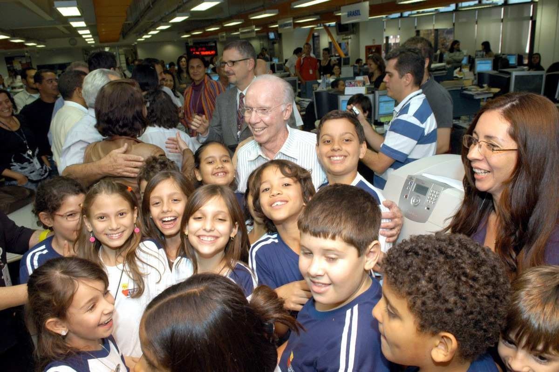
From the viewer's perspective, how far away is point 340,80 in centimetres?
689

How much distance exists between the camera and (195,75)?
4.50 m

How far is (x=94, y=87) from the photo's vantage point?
265 cm

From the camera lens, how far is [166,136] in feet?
9.34

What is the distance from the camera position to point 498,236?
1.42 metres

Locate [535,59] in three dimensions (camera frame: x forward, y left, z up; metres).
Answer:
(8.32, -5.18, 2.54)

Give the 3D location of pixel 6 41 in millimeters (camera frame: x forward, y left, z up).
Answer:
(14500, 9629, 5089)

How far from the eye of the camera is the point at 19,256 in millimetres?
2590

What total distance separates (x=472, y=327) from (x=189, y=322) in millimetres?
697

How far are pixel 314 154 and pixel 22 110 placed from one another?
12.6ft

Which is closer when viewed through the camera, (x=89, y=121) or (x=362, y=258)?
(x=362, y=258)

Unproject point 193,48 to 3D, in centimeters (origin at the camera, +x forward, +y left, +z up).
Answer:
(1769, 371, 589)

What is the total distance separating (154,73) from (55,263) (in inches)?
95.4

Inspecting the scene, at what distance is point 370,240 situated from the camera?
135 cm

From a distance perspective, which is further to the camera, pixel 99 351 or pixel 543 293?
pixel 99 351

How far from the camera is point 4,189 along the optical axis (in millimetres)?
3211

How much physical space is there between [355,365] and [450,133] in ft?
8.30

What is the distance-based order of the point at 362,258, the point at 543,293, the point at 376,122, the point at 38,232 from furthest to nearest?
the point at 376,122, the point at 38,232, the point at 362,258, the point at 543,293

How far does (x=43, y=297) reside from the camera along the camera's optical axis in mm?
1417

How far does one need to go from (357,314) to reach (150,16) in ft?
40.1

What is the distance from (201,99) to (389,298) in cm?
371

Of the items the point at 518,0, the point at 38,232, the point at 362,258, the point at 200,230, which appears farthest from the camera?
the point at 518,0

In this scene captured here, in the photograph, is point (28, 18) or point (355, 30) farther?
point (355, 30)
